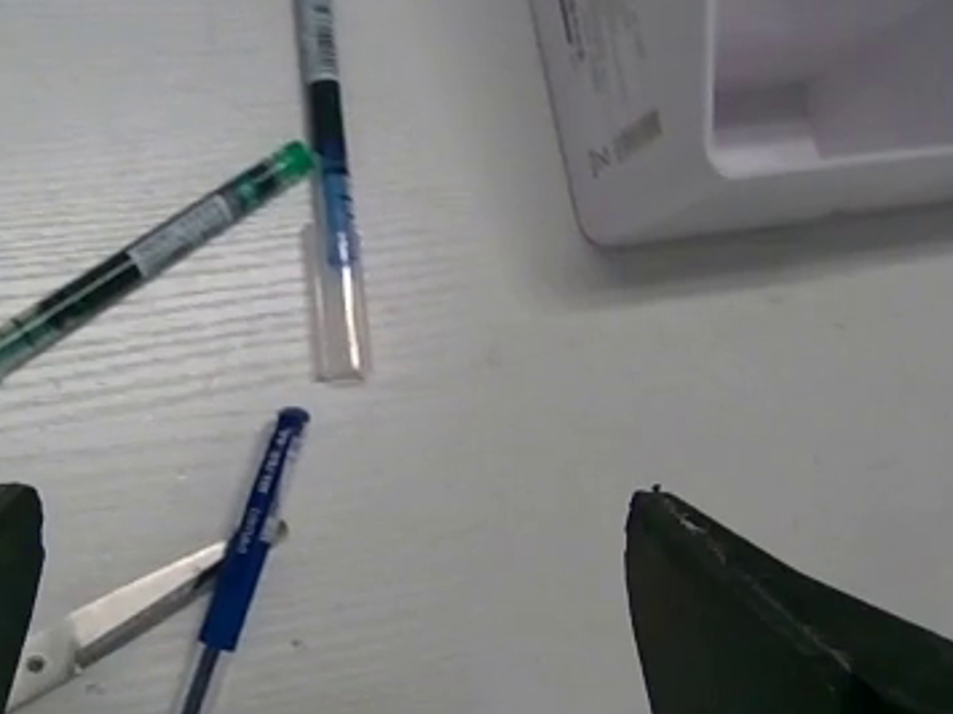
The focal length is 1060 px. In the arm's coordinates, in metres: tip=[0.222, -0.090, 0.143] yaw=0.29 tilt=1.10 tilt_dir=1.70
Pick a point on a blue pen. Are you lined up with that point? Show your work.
Blue pen: at (335, 252)
Going straight down, the gripper lands at: (189, 548)
Offset right in the picture ≈ 0.037 m
Offset up in the picture ≈ 0.083 m
Picture right, in the arm's axes = (cos(yaw), sin(yaw)) = (cos(0.29), sin(0.29)) = (0.958, 0.286)
Picture up, in the arm's axes = (-sin(yaw), cos(yaw)) = (-0.286, 0.958)
Move = offset right × picture right + offset up × picture up = 0.037 × (0.958, 0.286) + 0.083 × (-0.286, 0.958) = (0.012, 0.090) m
Goal = tip + move = (0.222, -0.090) + (0.012, 0.090) = (0.234, 0.000) m
Length of the move = √(0.012² + 0.090²) = 0.091 m
Lined up (within 0.02 m)? 0.091 ≥ 0.02, so no
